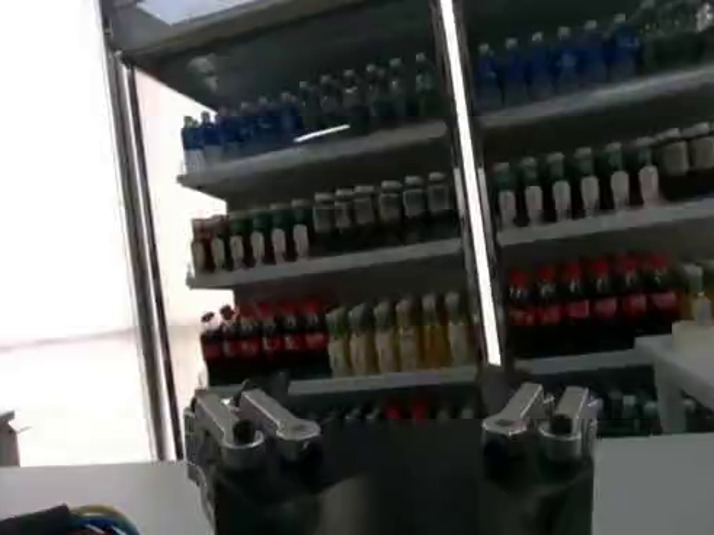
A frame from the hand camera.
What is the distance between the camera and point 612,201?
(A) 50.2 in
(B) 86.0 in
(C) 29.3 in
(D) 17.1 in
A
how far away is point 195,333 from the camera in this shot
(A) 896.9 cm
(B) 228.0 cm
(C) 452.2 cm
B
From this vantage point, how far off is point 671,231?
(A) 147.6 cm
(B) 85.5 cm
A
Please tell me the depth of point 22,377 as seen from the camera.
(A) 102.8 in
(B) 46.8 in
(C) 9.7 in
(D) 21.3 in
A
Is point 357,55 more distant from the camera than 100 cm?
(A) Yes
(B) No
A
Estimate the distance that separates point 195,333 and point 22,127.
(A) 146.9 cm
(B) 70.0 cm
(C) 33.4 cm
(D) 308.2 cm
A
